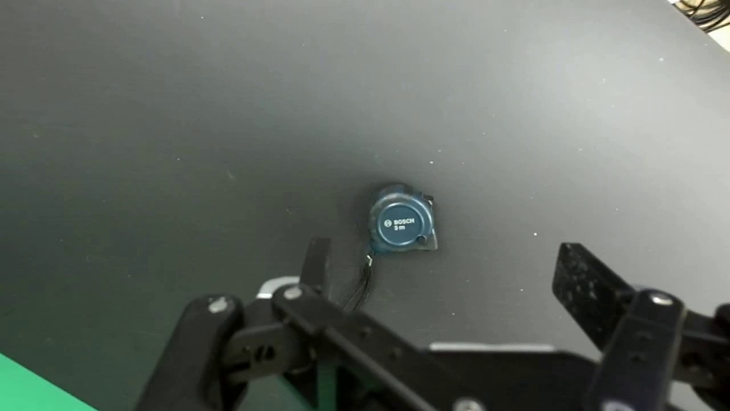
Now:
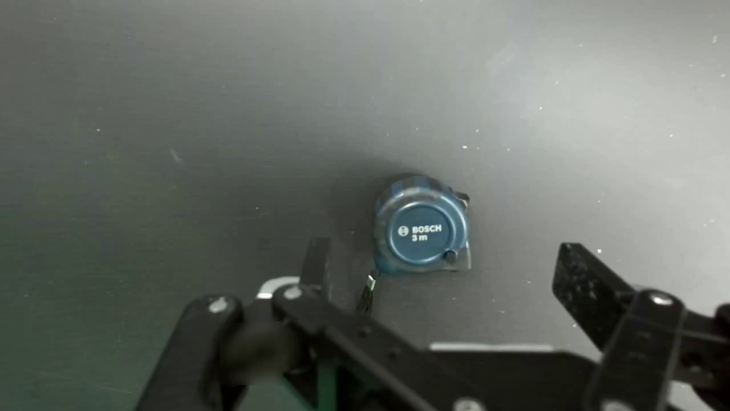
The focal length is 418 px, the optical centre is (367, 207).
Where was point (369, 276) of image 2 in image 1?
[368, 256]
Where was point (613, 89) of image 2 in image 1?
[535, 118]
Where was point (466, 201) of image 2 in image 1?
[431, 201]
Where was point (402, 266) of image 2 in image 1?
[389, 248]
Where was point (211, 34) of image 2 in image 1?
[252, 91]
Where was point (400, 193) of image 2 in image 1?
[384, 197]
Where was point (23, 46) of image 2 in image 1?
[125, 103]
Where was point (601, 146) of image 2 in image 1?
[529, 158]
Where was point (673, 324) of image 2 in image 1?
on the gripper
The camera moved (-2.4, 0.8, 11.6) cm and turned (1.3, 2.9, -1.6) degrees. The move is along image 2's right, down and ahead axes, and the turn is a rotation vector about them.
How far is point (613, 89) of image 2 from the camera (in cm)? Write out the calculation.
Same point in image 1: (535, 118)
Lens distortion: small
With the camera's turn undone = (535, 118) rotated by (-1.3, -2.9, 1.6) degrees = (512, 134)
Parallax in x = 512 - 613 = -101 px
Pixels from centre = 512 - 367 = 145 px
Depth = (focal length * move right - pixels from centre * move ahead) / parallax = (418 * (-2.4) - 145 * 11.6) / (-101) = (-1003.2 - 1682) / (-101) = -2685.2 / (-101) = 26.6 cm
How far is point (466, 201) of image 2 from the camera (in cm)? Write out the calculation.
Same point in image 1: (431, 201)
Lens distortion: small
With the camera's turn undone = (431, 201) rotated by (-1.3, -2.9, 1.6) degrees = (410, 212)
Parallax in x = 410 - 466 = -56 px
Pixels from centre = 410 - 367 = 43 px
Depth = (focal length * move right - pixels from centre * move ahead) / parallax = (418 * (-2.4) - 43 * 11.6) / (-56) = (-1003.2 - 498.8) / (-56) = -1502 / (-56) = 26.8 cm
